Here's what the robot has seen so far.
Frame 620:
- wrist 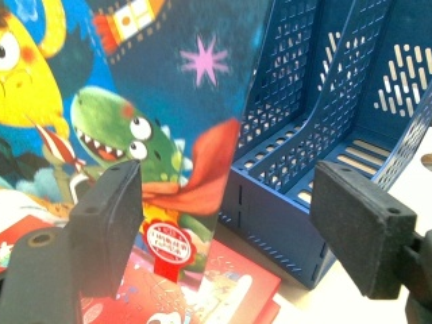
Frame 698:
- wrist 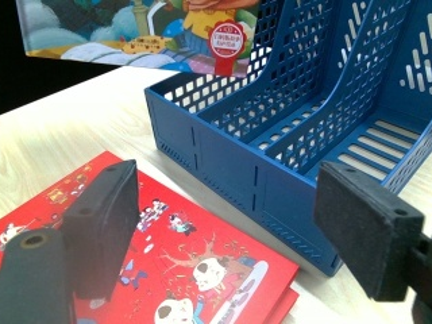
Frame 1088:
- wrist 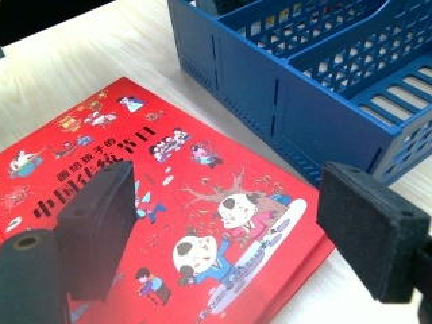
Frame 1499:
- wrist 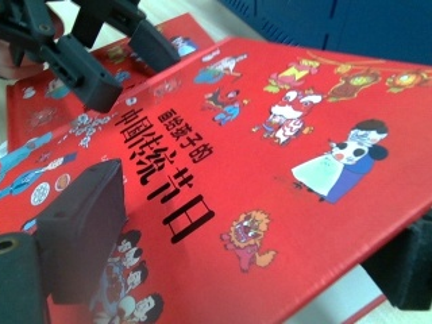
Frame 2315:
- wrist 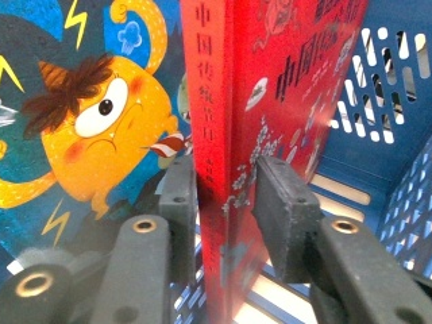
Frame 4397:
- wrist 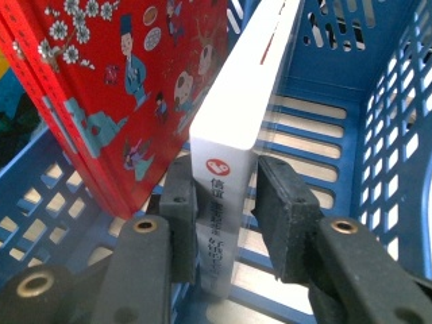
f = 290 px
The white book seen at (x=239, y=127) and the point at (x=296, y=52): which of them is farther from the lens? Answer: point at (x=296, y=52)
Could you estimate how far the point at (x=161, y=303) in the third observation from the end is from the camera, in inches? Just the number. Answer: 2.8
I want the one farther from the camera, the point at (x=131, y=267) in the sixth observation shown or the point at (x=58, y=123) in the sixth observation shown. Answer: point at (x=58, y=123) in the sixth observation shown
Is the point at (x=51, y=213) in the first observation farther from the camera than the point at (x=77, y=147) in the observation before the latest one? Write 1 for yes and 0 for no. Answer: 1
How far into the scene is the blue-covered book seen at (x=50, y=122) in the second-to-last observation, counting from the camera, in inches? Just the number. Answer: 5.0
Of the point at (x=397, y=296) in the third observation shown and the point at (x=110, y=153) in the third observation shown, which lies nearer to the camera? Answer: point at (x=397, y=296) in the third observation shown
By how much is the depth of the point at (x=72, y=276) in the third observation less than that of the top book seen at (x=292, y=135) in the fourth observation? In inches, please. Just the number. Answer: 1.1
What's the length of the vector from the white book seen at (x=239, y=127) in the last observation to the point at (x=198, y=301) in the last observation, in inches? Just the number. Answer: 5.5
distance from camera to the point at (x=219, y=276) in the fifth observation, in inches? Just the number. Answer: 5.1
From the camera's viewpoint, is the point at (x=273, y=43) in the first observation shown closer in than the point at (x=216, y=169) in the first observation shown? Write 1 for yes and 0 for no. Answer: 0
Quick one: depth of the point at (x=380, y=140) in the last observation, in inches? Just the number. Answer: 7.7
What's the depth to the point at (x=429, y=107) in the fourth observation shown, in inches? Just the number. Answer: 3.3
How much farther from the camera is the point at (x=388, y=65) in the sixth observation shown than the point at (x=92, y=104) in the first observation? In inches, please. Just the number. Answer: 2.5
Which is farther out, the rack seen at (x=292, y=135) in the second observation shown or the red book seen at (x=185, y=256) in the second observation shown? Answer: rack
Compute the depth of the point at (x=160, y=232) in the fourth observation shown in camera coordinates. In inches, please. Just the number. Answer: 3.4
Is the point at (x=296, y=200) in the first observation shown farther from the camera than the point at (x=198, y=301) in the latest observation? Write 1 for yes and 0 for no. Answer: 1
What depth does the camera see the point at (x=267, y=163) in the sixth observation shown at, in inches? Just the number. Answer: 3.7
